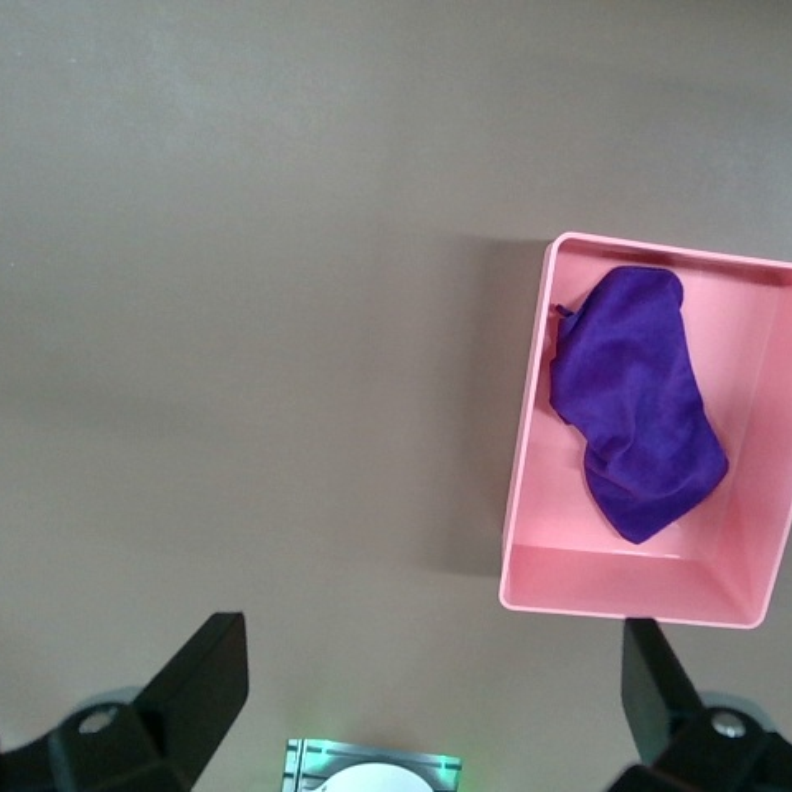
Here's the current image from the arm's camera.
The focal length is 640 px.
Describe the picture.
A pink rectangular bin with a crumpled purple cloth inside sits on a plain grey surface, with two black gripper fingers and part of a green-lit object at the bottom edge.
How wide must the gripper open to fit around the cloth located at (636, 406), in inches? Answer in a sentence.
Width-wise, the cloth located at (636, 406) comes in at 5.1 inches.
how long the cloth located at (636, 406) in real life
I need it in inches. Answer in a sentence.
The maximum extent of the cloth located at (636, 406) is roughly 9.8 inches.
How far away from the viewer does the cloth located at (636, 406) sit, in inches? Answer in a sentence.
The z-distance from the camera to the cloth located at (636, 406) is 23.0 inches.
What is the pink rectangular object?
It is an open plastic bin.
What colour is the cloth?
Deep purple
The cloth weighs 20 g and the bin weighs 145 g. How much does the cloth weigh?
The cloth weighs 20 g.
